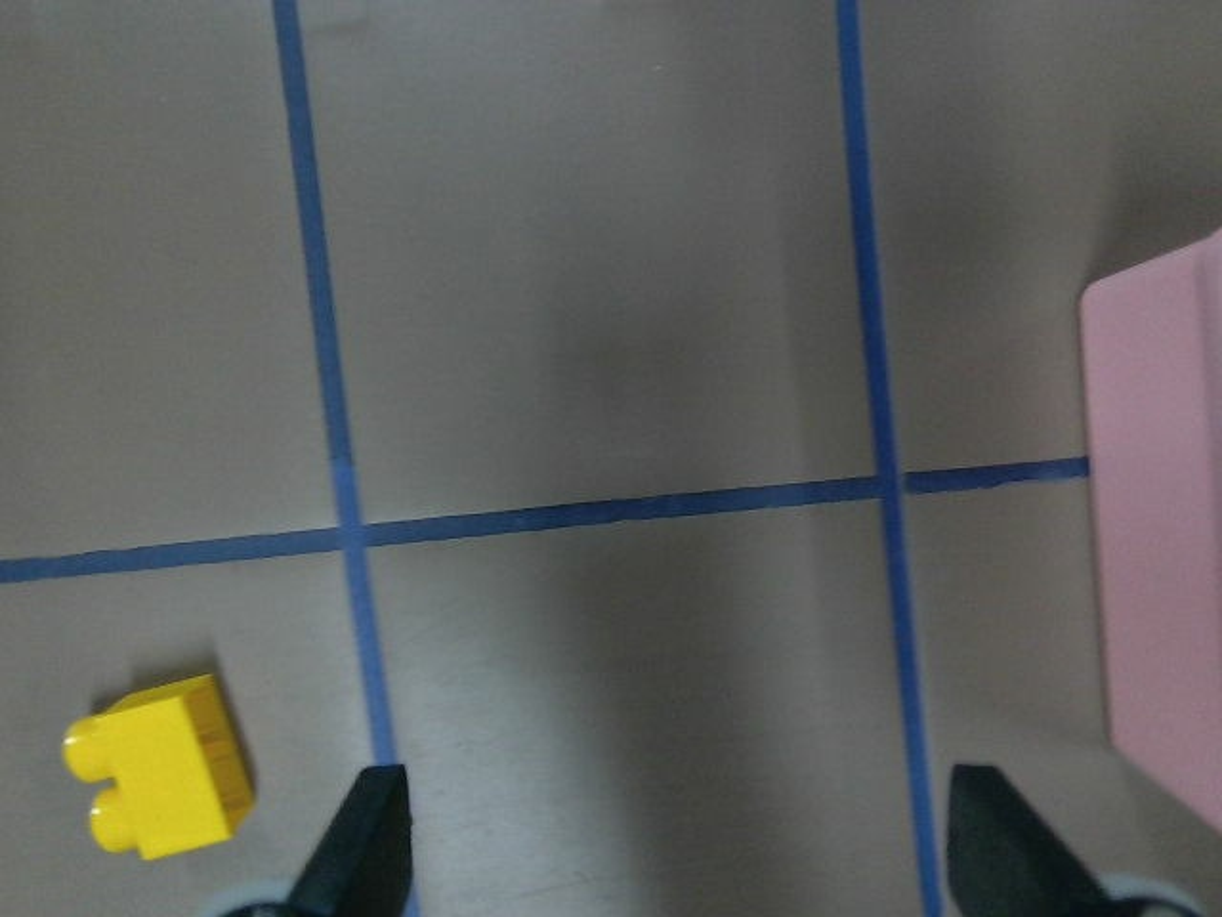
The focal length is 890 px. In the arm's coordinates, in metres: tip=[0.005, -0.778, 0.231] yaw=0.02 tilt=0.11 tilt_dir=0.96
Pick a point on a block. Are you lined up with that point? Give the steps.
Block: pixel (180, 797)
Where the gripper would land: (614, 579)
Error right in the image ≈ -0.180 m
Error up in the image ≈ -0.078 m
Image right, in the arm's axes = (cos(yaw), sin(yaw)) = (cos(0.02), sin(0.02)) = (1.000, 0.020)
Image up, in the arm's axes = (-sin(yaw), cos(yaw)) = (-0.020, 1.000)
Move = error right · image right + error up · image up = -0.180 · (1.000, 0.020) + (-0.078) · (-0.020, 1.000) = (-0.178, -0.082) m
Goal = tip + move = (0.005, -0.778) + (-0.178, -0.082) = (-0.173, -0.860) m
Distance to move = √((-0.178)² + (-0.082)²) = 0.196 m
Lined up (within 0.02 m)? 0.196 ≥ 0.02, so no
